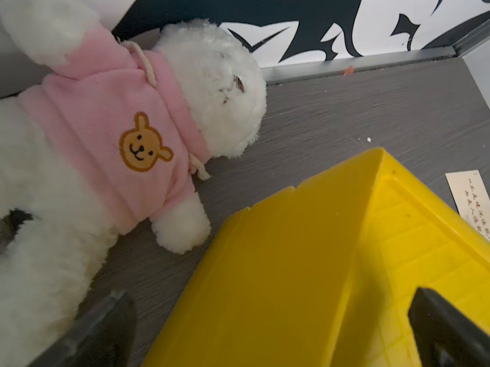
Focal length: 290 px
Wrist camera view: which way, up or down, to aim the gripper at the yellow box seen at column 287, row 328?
Down
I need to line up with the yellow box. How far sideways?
0.3 inches to the right
